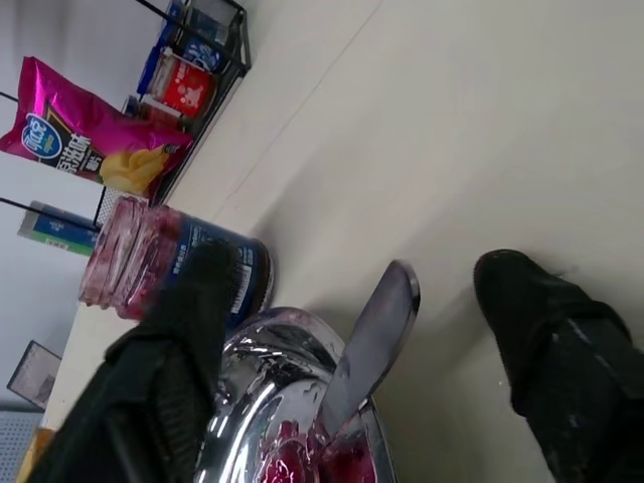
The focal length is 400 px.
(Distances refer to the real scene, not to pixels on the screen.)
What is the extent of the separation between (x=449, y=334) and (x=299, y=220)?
120 mm

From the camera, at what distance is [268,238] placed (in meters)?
0.243

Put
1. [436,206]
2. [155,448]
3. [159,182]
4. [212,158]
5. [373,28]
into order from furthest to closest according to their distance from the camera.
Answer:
[159,182] > [212,158] > [373,28] > [436,206] > [155,448]

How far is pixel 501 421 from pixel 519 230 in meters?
0.052

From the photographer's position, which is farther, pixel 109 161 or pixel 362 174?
pixel 109 161

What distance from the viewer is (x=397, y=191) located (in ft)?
0.533

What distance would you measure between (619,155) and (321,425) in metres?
0.106

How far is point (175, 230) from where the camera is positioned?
7.43 inches

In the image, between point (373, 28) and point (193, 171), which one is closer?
point (373, 28)

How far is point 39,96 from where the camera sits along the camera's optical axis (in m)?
0.423

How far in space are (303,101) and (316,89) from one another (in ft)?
0.047

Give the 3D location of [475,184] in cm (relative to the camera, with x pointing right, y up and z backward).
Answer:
(5.3, 1.9, -13.2)

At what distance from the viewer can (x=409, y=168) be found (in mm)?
162

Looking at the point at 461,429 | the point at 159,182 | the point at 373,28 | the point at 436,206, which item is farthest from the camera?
the point at 159,182

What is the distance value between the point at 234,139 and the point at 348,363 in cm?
32.0

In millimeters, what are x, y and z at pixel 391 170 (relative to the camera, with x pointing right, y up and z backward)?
(32, 30, -171)

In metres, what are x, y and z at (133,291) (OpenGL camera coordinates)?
(-0.083, -0.023, -0.178)

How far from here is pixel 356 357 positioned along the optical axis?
0.279 feet

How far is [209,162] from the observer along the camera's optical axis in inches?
16.33

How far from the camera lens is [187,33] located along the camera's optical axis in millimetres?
438

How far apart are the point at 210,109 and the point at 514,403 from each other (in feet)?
1.533

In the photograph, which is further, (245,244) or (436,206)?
(245,244)

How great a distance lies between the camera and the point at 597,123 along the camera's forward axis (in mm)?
108
